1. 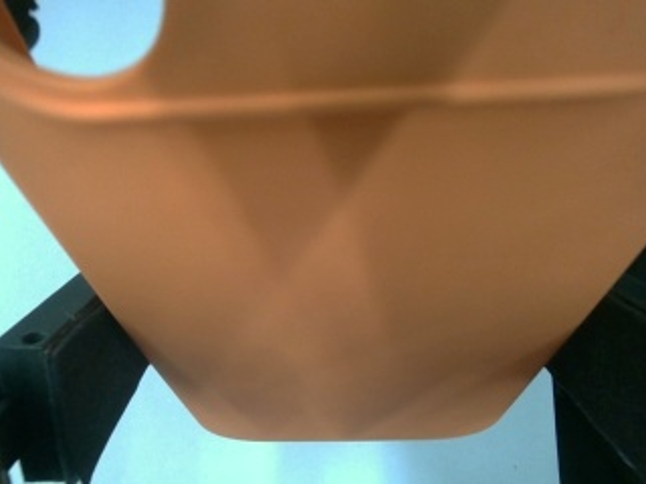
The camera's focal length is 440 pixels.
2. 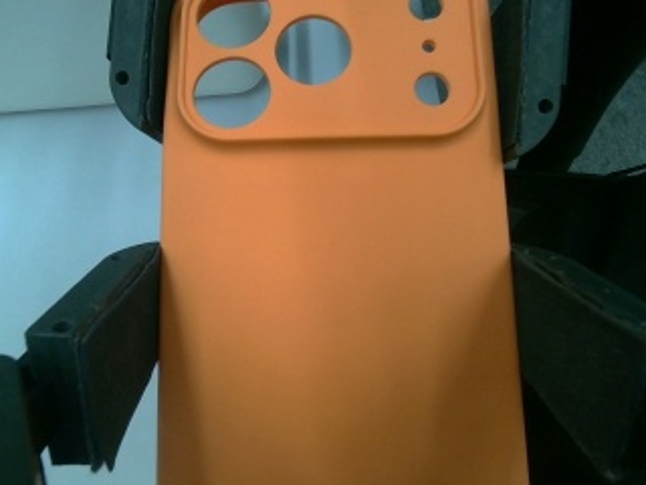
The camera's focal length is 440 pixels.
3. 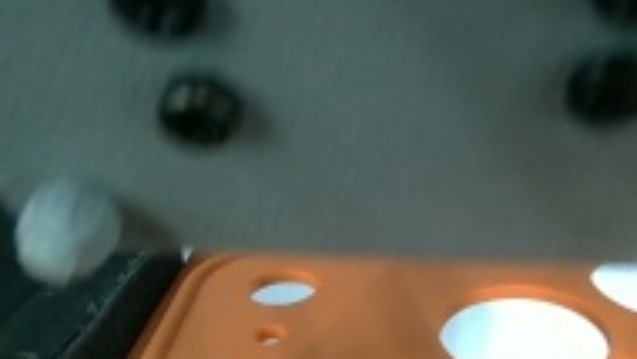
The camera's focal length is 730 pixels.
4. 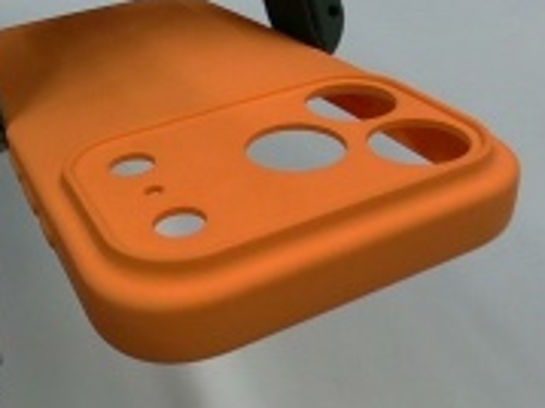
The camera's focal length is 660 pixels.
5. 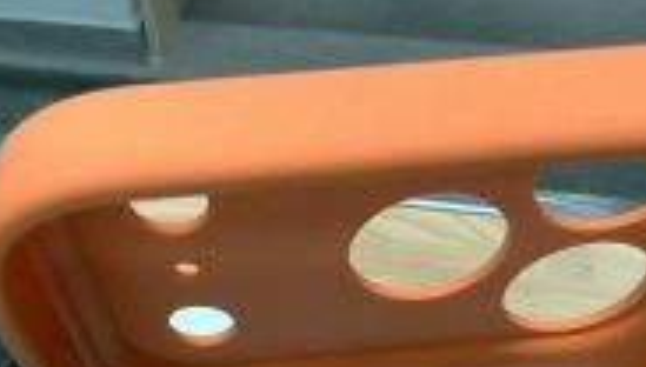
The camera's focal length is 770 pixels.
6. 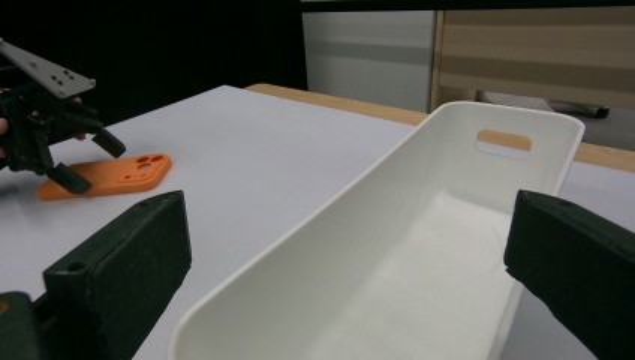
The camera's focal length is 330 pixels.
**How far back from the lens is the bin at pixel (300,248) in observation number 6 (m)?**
roughly 0.164 metres

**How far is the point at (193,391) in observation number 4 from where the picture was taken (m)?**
roughly 0.236 metres

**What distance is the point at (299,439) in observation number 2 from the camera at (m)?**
roughly 0.079 metres

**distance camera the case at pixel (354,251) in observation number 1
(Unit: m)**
roughly 0.052 metres

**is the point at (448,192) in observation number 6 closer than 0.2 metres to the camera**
no

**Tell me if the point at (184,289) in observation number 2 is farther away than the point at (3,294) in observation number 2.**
no

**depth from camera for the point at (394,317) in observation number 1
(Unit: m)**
roughly 0.065 metres

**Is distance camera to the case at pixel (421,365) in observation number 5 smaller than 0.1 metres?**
yes

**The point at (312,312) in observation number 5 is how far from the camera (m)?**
roughly 0.077 metres

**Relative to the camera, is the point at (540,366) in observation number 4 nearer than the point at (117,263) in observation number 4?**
no

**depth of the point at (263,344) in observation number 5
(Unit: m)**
roughly 0.080 metres

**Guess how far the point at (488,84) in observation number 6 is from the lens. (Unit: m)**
roughly 1.347 metres

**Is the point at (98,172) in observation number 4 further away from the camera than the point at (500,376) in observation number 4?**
no

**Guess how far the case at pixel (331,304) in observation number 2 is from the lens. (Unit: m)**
roughly 0.084 metres

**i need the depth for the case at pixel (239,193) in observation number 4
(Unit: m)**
roughly 0.100 metres

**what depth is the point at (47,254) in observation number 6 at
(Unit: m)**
roughly 0.307 metres

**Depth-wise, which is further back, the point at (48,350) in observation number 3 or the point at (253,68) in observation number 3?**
the point at (48,350) in observation number 3

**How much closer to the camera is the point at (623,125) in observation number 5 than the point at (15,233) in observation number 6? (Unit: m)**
0.286 metres

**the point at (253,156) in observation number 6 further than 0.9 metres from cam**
no

